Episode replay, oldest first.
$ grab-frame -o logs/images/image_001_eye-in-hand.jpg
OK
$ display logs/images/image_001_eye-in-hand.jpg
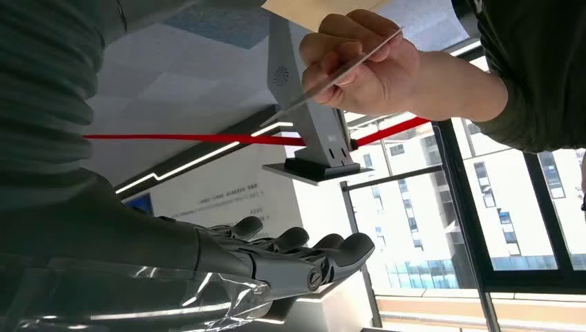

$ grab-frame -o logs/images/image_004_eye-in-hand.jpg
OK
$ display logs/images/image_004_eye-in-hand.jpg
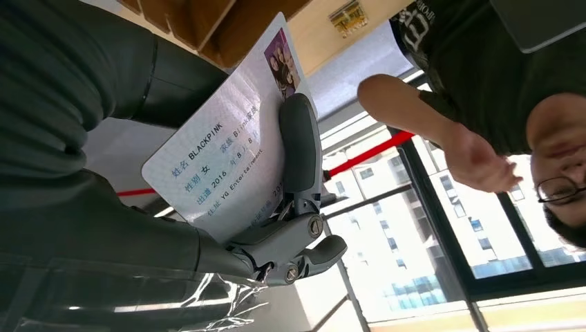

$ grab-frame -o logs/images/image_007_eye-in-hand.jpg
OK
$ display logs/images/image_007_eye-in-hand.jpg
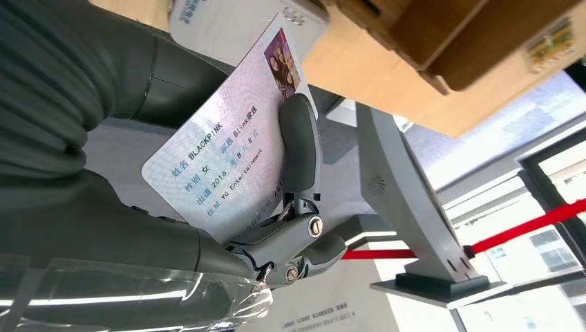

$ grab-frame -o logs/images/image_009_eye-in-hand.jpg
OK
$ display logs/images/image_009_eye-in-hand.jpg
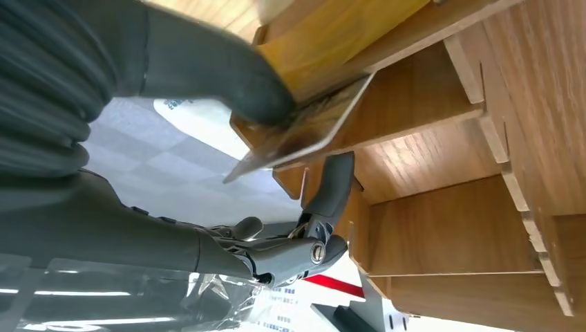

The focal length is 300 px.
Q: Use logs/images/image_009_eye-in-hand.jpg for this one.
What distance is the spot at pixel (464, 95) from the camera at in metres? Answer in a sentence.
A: The spot at pixel (464, 95) is at a depth of 0.10 m.
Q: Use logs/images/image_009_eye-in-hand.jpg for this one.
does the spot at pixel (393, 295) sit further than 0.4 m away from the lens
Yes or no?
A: No
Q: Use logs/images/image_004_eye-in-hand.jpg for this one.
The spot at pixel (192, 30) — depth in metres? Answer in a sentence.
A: Seen from the camera, the spot at pixel (192, 30) lies at a depth of 0.27 m.
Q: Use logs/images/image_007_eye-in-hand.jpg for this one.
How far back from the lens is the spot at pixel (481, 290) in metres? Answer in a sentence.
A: The spot at pixel (481, 290) appears at a camera distance of 1.09 m.
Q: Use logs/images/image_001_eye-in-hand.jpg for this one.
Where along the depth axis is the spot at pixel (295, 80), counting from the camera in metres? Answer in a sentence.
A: The distance from the camera to the spot at pixel (295, 80) is 1.22 m.
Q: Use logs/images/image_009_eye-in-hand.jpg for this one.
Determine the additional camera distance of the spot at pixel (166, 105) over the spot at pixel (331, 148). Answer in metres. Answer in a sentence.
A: The distance from the camera to the spot at pixel (166, 105) exceeds that to the spot at pixel (331, 148) by 0.08 m.
